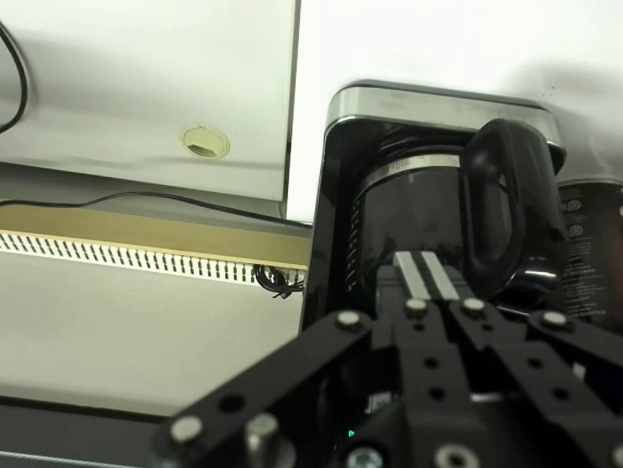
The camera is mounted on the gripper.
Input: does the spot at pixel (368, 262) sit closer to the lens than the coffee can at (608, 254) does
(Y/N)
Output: Y
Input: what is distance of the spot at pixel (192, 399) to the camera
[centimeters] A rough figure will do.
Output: The camera is 64 centimeters from the spot at pixel (192, 399).
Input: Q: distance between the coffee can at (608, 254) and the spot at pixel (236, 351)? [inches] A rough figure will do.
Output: Roughly 19 inches.
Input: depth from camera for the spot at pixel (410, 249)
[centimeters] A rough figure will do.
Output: The depth is 34 centimeters.
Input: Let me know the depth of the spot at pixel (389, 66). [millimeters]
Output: 390 millimeters from the camera.
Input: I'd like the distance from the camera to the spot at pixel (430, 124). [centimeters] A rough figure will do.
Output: Depth: 37 centimeters.
